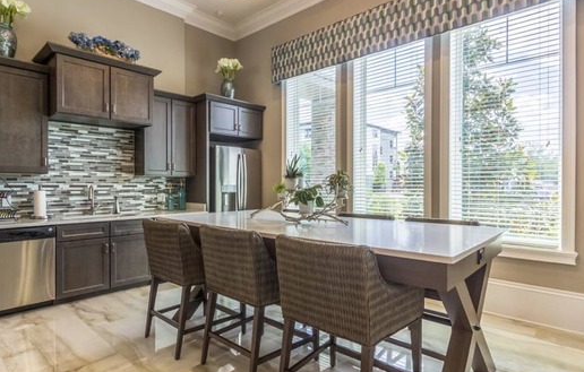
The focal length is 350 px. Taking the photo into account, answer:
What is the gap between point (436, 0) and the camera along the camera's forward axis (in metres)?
3.33

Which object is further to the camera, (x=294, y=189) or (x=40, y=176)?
(x=40, y=176)

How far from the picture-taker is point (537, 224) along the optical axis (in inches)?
119

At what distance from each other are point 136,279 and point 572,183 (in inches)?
163

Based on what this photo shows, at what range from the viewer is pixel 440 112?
11.3ft

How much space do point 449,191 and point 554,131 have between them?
3.04ft

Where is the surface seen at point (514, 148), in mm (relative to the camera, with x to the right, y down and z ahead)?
(1901, -321, 3102)

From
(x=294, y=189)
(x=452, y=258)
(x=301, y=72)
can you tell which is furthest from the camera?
(x=301, y=72)

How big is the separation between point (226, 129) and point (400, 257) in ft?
11.9

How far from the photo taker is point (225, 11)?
4.89 meters

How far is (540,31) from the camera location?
2.97m

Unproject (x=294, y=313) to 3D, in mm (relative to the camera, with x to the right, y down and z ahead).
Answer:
(11, 628, 1733)

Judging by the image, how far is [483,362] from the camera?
6.96 feet

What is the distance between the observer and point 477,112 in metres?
3.30

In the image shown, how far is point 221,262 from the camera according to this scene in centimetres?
204

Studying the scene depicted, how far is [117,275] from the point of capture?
3.63 meters

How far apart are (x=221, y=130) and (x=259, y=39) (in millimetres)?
1568

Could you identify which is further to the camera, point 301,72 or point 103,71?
point 301,72

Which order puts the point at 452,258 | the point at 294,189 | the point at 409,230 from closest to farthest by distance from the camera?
the point at 452,258 < the point at 409,230 < the point at 294,189

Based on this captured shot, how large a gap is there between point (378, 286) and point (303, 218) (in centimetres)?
98

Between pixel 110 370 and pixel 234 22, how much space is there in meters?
4.73

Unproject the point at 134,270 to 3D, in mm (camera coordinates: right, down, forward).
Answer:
(-1726, 925, 3767)

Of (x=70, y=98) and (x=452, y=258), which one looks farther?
(x=70, y=98)
